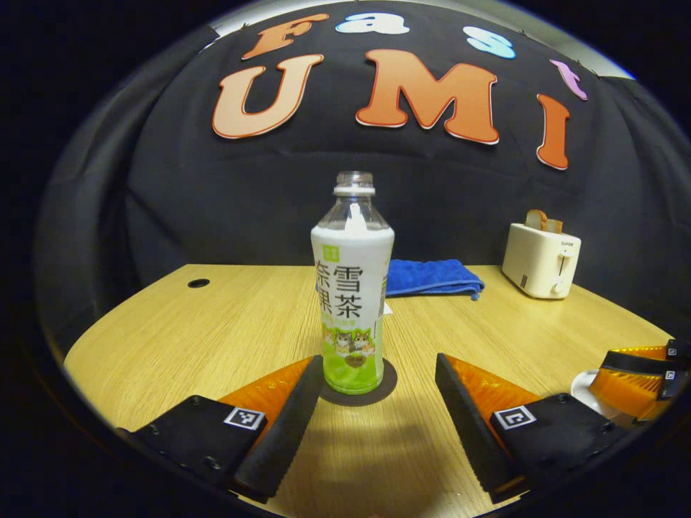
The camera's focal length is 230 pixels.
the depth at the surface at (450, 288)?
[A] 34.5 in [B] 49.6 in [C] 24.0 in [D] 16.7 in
[D]

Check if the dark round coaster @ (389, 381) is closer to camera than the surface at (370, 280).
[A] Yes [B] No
[B]

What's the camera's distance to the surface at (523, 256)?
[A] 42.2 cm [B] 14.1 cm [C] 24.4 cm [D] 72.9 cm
[A]

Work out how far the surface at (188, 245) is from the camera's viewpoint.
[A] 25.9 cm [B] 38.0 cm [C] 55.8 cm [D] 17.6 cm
[C]

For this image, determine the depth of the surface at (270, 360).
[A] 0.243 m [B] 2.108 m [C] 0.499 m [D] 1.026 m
[A]

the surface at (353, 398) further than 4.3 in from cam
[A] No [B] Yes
[B]

